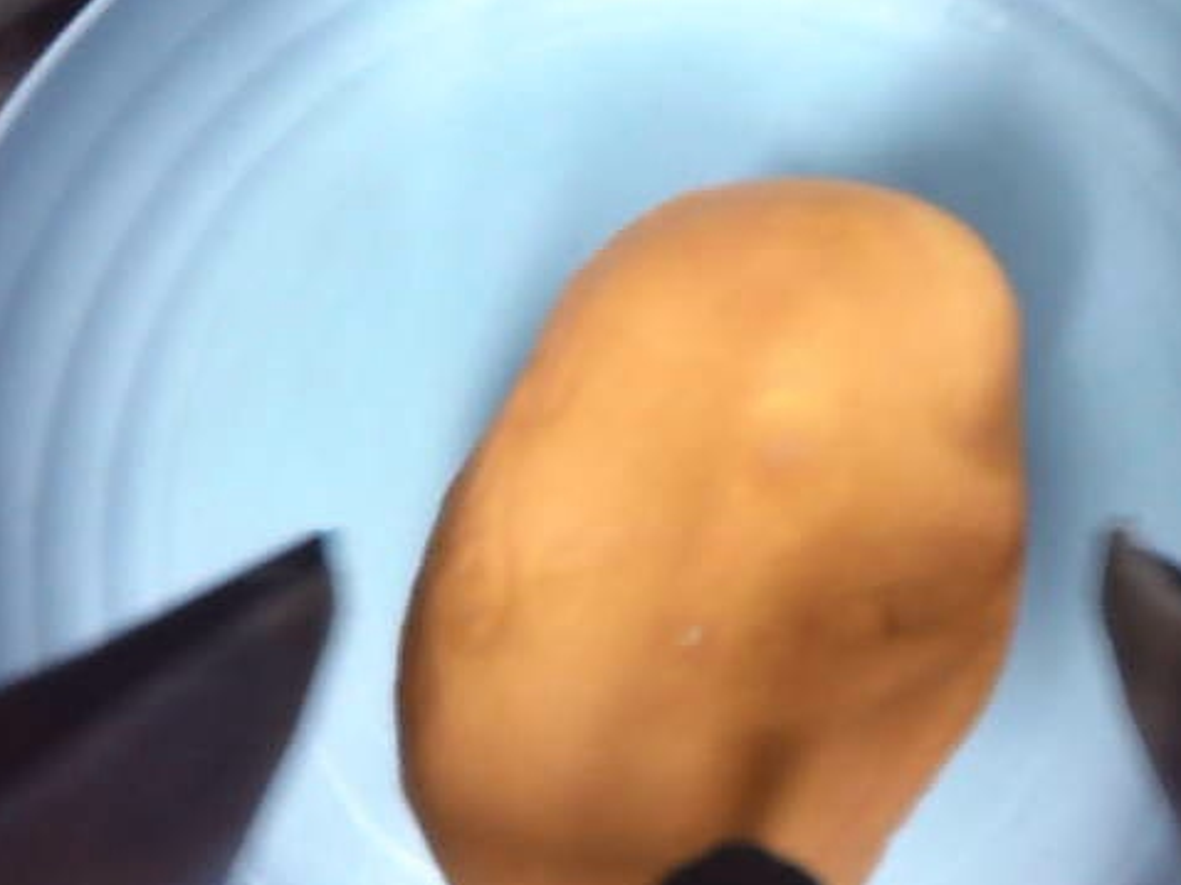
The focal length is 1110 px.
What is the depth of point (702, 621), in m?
0.10
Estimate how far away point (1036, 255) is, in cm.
15.6
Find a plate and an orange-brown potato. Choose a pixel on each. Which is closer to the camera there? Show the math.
Plate: at (253, 250), depth ≈ 16.0 cm
Orange-brown potato: at (720, 582), depth ≈ 9.8 cm
Comparison: 9.8 < 16.0
Closer to the camera: orange-brown potato
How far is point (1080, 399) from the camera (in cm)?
15.3
